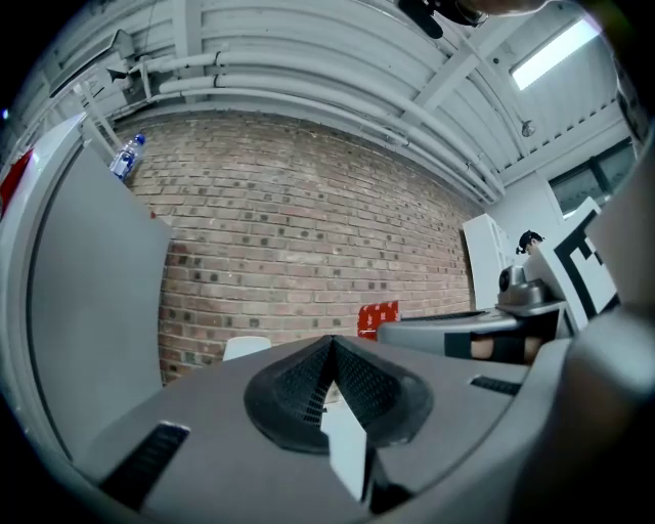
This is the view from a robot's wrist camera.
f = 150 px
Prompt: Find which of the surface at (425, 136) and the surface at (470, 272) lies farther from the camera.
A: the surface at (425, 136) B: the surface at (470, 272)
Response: B

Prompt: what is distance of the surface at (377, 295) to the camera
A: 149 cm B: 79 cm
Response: B

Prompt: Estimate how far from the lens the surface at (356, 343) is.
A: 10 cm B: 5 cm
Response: A

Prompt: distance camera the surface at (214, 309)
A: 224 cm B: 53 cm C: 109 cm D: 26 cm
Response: B

